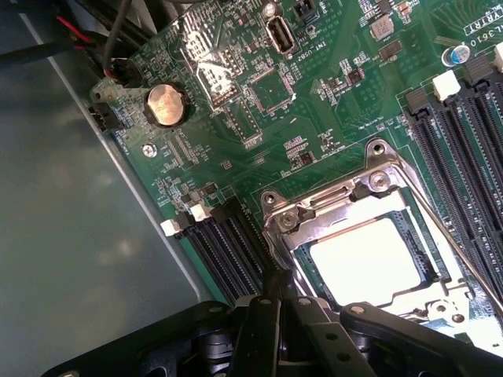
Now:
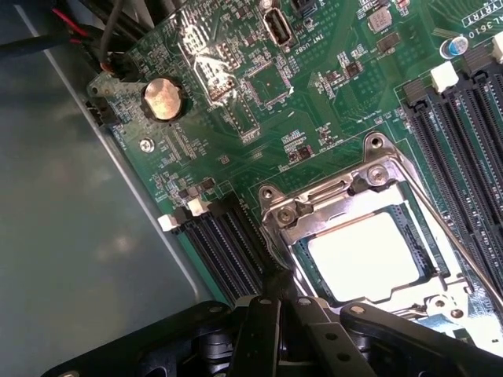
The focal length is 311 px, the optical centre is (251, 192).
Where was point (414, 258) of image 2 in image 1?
[415, 263]
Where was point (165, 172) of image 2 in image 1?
[167, 177]
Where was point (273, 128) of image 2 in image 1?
[275, 134]
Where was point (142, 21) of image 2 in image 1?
[145, 27]
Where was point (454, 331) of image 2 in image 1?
[455, 335]
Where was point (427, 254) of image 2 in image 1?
[428, 259]
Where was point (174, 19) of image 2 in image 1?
[176, 25]
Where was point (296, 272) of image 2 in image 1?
[297, 275]
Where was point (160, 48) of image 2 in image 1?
[163, 54]
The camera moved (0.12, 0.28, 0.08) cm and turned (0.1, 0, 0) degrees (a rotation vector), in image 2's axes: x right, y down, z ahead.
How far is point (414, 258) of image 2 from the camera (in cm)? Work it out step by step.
Same point in image 1: (415, 263)
Lens distortion: small
With the camera's turn undone = (415, 263) rotated by (-0.1, 0, 0) degrees = (415, 264)
Parallax in y = 264 − 258 = 6 px, too small to triangulate
Estimated depth ≈ 14.2 cm
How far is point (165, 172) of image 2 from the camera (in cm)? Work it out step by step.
Same point in image 1: (167, 177)
Lens distortion: small
With the camera's turn undone = (167, 177) rotated by (-0.1, 0, 0) degrees = (167, 178)
Parallax in y = 178 − 172 = 6 px, too small to triangulate
Estimated depth ≈ 16.9 cm
